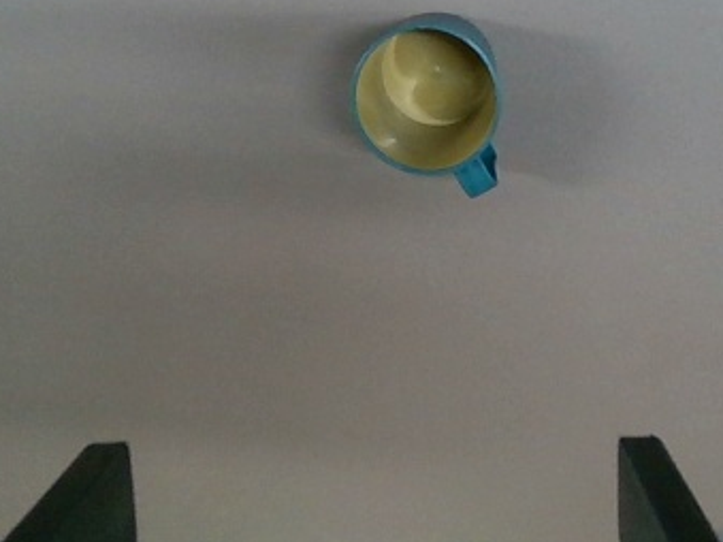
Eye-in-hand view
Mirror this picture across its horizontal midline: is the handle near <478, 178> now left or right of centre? right
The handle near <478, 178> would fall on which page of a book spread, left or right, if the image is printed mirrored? left
